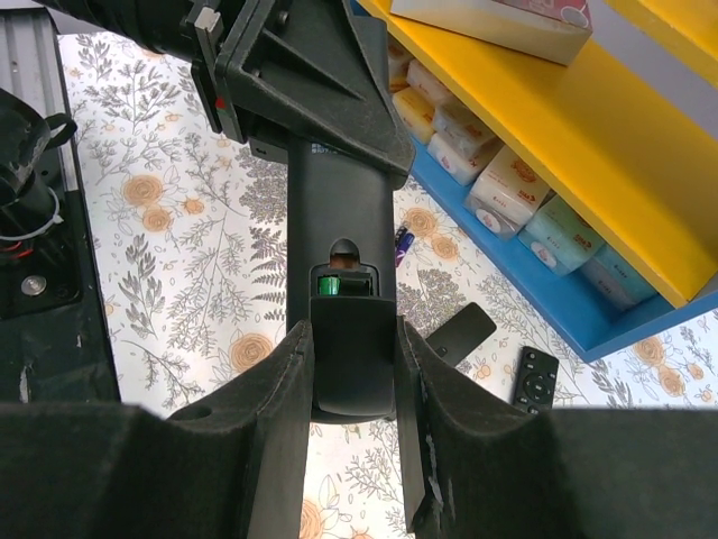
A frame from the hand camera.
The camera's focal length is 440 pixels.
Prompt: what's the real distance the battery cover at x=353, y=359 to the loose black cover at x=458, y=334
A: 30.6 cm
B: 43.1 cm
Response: A

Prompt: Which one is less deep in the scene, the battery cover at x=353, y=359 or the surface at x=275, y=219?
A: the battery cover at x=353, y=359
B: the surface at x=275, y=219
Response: A

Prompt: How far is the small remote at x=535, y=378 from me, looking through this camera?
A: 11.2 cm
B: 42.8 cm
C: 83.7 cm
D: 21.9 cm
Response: B

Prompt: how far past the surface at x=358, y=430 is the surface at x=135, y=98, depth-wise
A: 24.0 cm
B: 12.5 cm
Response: B

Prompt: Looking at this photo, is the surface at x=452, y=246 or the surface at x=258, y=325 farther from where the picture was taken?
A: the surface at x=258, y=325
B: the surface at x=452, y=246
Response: B

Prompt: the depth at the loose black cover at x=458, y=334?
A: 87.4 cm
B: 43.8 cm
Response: B

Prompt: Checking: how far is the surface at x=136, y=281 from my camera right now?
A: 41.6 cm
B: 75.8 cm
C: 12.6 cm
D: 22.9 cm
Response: A

